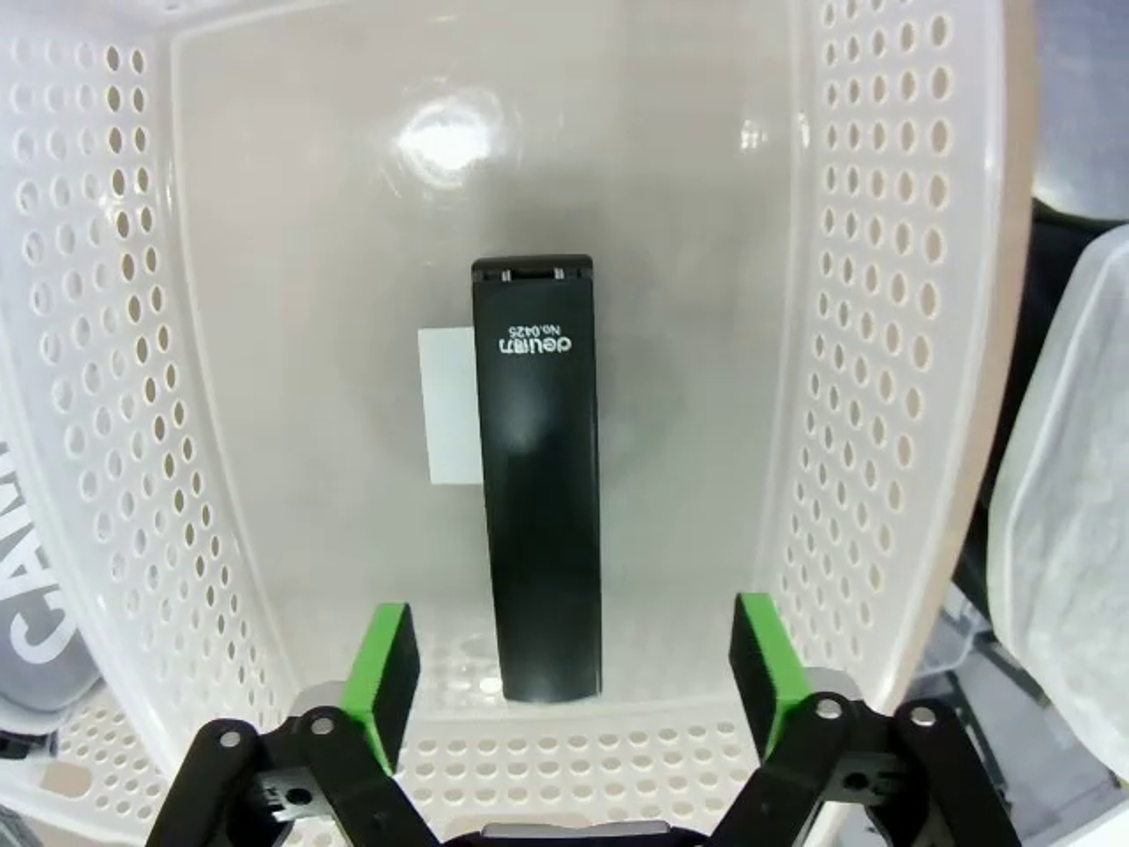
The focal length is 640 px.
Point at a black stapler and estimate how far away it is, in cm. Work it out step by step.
Location: (538, 494)
Opposite edges: (483, 481), (598, 477)
Size in pixels = √((598 − 483)² + (481 − 477)²) = 115 px
Physical size ≈ 2.7 cm
Distance = focal length × physical size / size in pixels = 640 × 2.7 / 115 = 15.0 cm
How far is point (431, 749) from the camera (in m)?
0.227
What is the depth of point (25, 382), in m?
0.106
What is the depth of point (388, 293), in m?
0.172
